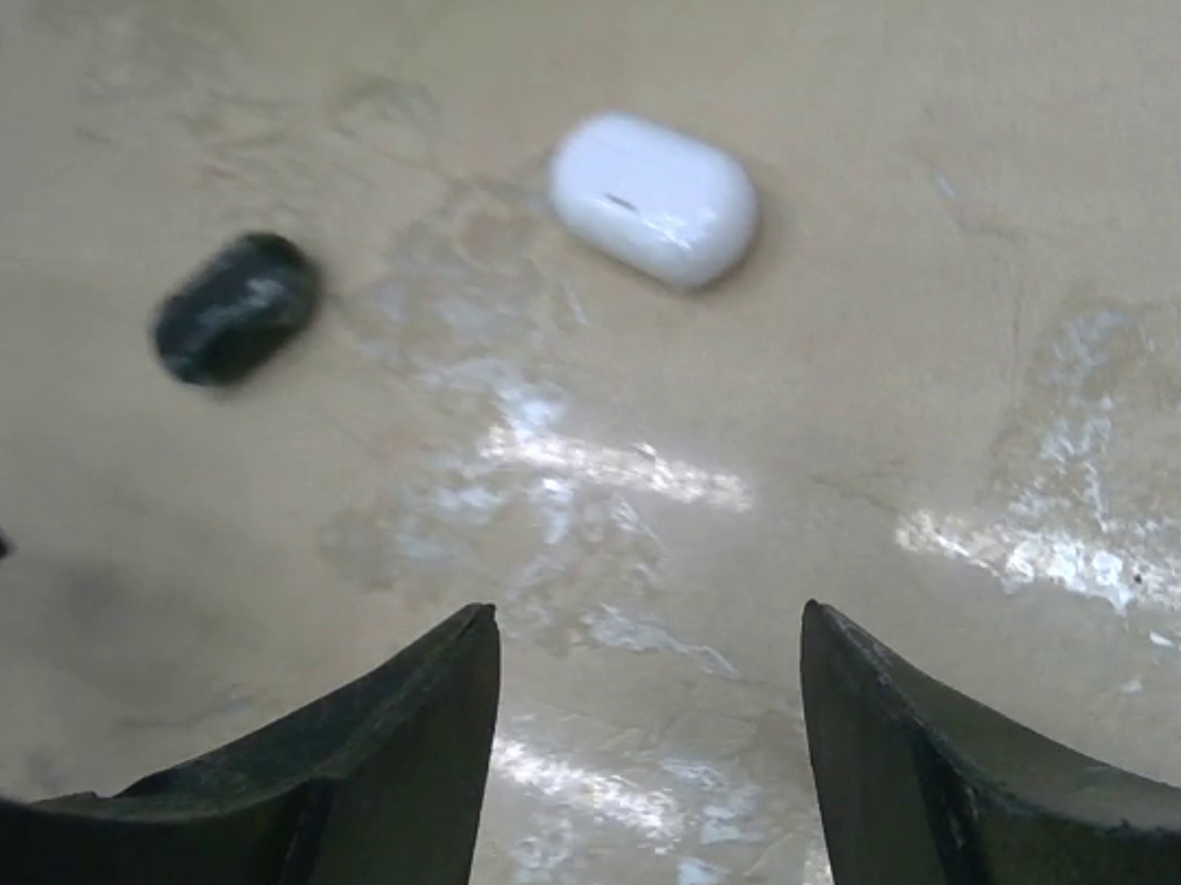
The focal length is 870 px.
Prompt: I'm curious how wide the white charging case is. [cm]
Response: 4.0 cm

Prompt: depth from camera for the white charging case
[cm]
Response: 24.2 cm

